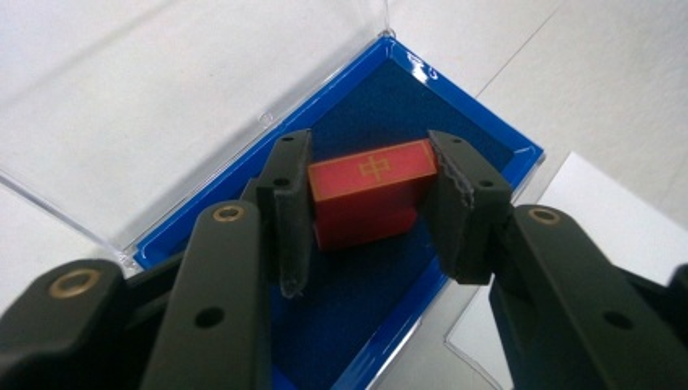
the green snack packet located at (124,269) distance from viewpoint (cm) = Green snack packet not visible.
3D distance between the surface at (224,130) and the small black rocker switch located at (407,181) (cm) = Not in view.
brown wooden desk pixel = Not in the image.
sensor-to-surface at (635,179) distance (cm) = 15.8
